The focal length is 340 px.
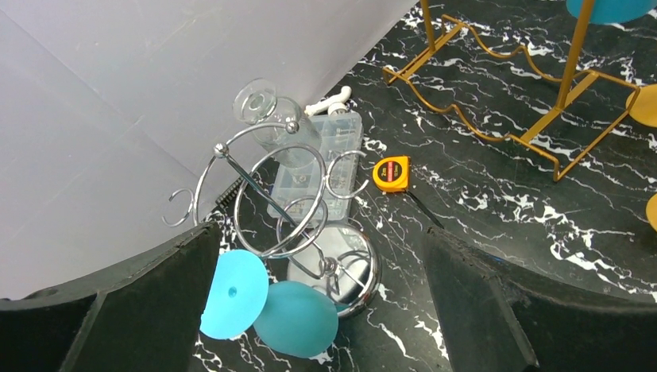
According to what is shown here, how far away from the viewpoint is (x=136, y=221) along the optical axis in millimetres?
586

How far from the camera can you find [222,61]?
54.9 cm

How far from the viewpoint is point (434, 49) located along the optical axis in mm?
607

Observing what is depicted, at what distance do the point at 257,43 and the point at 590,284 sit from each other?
583 millimetres

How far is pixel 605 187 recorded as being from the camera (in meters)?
0.45

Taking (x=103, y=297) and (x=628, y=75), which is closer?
(x=103, y=297)

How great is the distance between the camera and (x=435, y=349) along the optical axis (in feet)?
1.41

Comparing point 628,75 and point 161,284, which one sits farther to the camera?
point 628,75

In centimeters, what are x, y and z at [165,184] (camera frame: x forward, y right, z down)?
(58.7, -28.1, -0.3)

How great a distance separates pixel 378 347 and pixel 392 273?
0.331 feet

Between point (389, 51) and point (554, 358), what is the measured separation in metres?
0.73

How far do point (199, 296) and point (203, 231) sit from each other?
2.4cm

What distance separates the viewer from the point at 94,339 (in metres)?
0.07

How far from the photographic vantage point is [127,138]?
510 mm

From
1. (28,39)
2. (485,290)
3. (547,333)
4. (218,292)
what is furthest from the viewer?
(28,39)

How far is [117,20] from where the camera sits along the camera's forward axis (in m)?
0.43

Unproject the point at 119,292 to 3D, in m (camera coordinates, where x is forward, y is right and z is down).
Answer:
(0.078, -0.048, 0.025)

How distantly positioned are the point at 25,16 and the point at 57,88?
0.269 ft

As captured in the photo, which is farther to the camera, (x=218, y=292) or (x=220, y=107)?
(x=220, y=107)

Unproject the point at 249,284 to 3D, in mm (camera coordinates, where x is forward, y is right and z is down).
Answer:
(289, -67, 83)

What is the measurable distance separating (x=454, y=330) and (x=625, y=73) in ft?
2.00

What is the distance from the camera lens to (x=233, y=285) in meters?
0.29

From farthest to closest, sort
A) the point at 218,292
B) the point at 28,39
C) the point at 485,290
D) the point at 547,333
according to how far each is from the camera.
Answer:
the point at 28,39 → the point at 218,292 → the point at 485,290 → the point at 547,333
